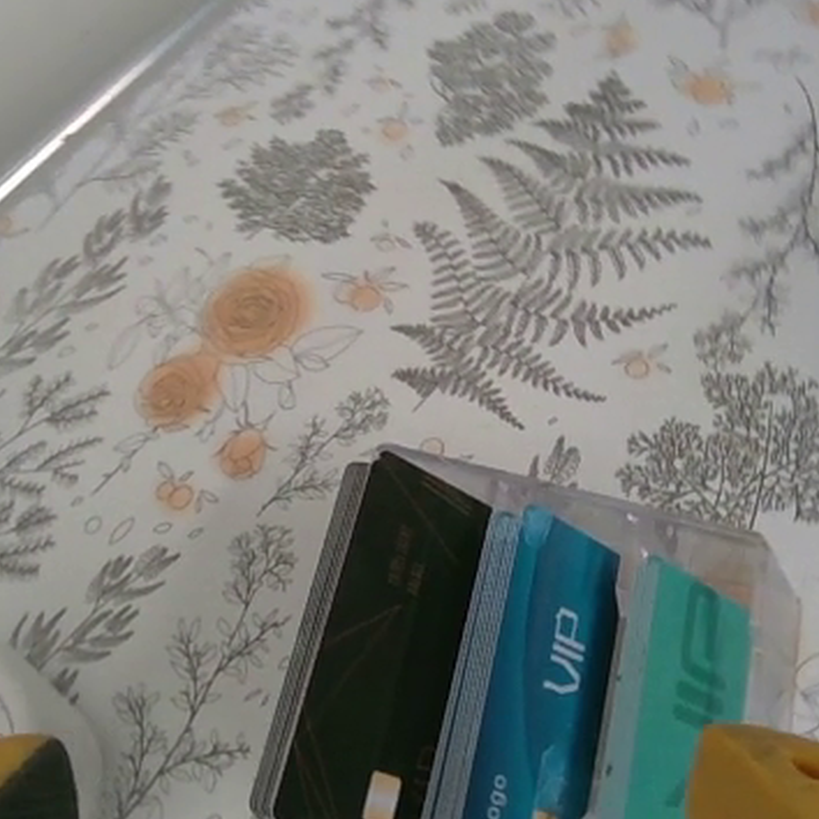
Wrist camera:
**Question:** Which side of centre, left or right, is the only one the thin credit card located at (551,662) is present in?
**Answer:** Right.

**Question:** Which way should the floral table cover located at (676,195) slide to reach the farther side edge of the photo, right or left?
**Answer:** Left.

